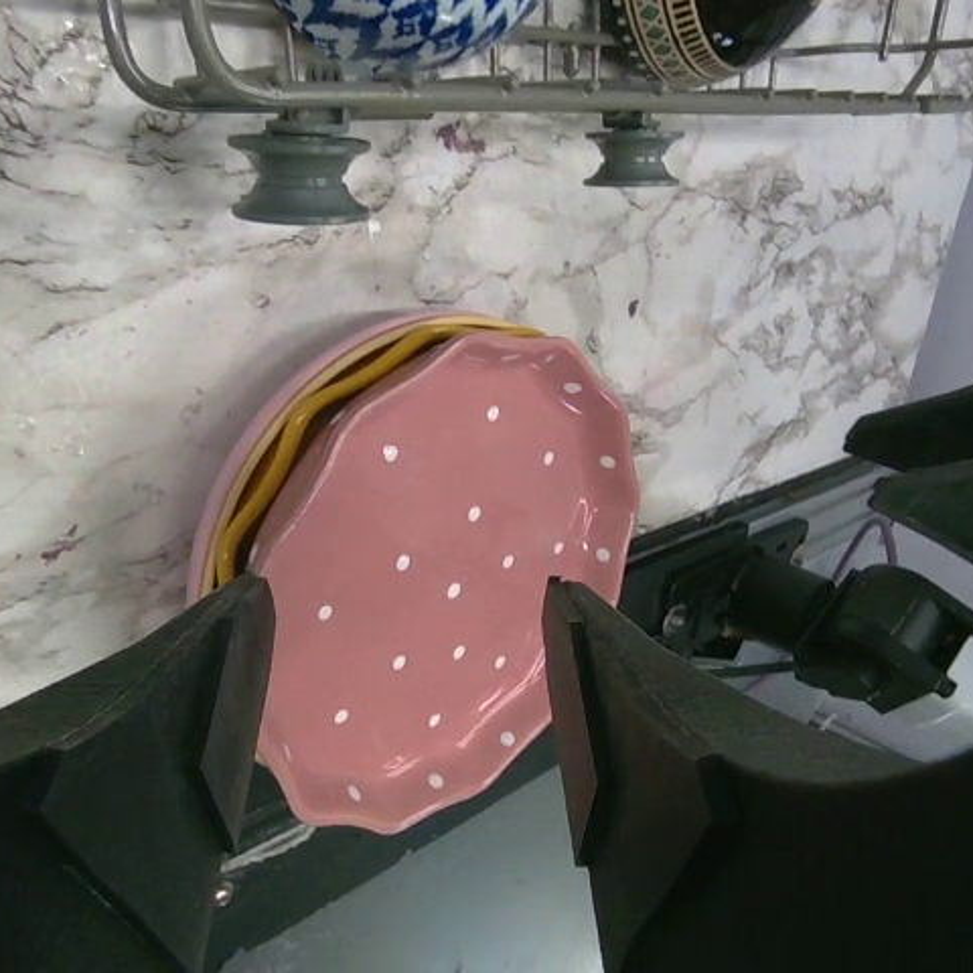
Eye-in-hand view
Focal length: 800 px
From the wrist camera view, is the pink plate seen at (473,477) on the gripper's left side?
Nope.

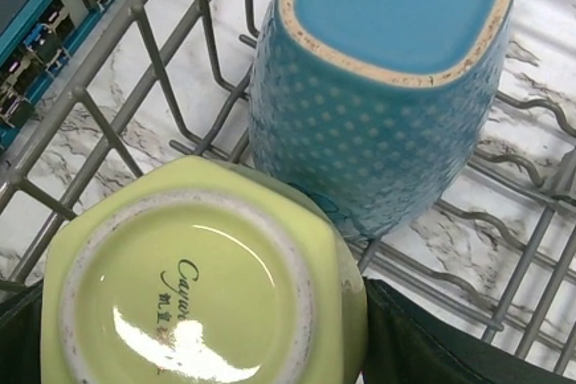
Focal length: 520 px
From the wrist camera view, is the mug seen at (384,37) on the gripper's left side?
Nope.

